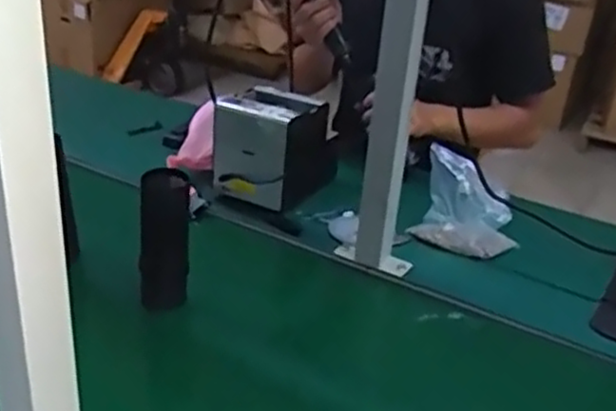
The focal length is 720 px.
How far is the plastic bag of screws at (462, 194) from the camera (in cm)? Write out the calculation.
Opposite edges: (422, 218), (518, 246)
True size ≈ 13.8 cm
Size in pixels = sqrt((518 - 422)^2 + (246 - 218)^2) = 100 px
Distance = focal length * true size / size in pixels = 720 * 13.8 / 100 = 99.4 cm
